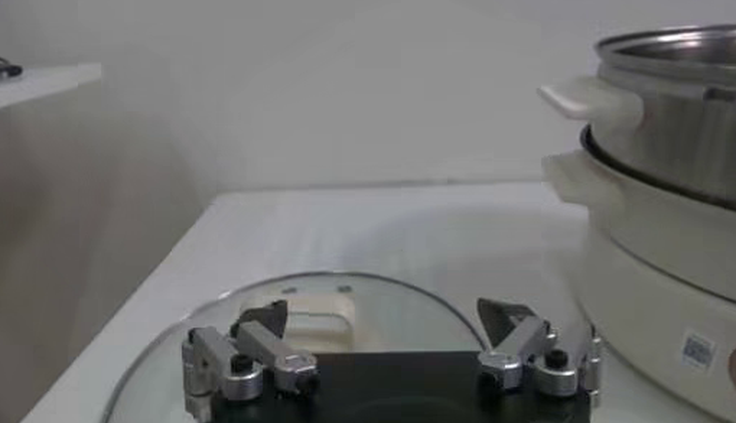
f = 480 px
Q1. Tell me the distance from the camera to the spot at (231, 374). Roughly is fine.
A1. about 15 cm

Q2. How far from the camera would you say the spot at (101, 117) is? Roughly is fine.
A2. about 69 cm

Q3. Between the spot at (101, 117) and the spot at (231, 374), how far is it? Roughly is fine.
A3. about 68 cm

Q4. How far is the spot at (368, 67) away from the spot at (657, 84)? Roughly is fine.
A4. about 43 cm

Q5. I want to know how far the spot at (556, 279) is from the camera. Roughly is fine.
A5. about 47 cm

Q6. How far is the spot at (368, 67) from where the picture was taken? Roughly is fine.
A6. about 64 cm

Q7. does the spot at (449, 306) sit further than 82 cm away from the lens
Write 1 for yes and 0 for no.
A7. 0

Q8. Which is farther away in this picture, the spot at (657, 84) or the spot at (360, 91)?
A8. the spot at (360, 91)

